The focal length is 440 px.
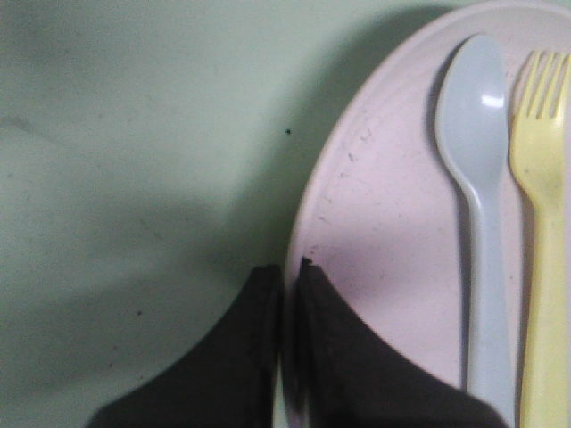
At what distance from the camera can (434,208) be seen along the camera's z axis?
15.5cm

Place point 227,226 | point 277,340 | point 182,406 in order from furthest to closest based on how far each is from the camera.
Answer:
point 227,226, point 277,340, point 182,406

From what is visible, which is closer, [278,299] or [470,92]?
[278,299]

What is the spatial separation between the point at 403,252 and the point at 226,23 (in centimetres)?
9.3

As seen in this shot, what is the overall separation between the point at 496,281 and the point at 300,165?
0.09 meters

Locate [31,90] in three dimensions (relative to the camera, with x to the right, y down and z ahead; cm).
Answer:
(-6.1, -2.5, 10.7)

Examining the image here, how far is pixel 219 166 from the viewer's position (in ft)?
0.42

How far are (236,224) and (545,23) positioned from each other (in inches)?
5.06

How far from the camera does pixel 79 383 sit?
10.9 cm

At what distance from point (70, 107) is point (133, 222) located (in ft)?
0.11

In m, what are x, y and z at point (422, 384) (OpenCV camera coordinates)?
(0.020, 0.029, 0.066)

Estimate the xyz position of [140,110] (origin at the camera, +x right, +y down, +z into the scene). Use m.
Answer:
(-0.039, -0.023, 0.118)

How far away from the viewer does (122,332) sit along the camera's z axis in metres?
0.11

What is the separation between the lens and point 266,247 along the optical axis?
0.13 metres

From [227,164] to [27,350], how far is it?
0.223 ft

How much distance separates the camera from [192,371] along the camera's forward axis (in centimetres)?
6.8

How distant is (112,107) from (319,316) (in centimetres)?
7.5

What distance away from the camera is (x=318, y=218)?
13.1 centimetres

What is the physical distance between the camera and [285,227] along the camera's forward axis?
5.41 inches

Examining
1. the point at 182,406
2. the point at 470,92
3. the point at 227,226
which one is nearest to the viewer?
the point at 182,406

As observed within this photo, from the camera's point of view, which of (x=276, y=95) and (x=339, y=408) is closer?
(x=339, y=408)

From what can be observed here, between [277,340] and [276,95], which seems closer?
[277,340]

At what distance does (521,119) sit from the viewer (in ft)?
0.55
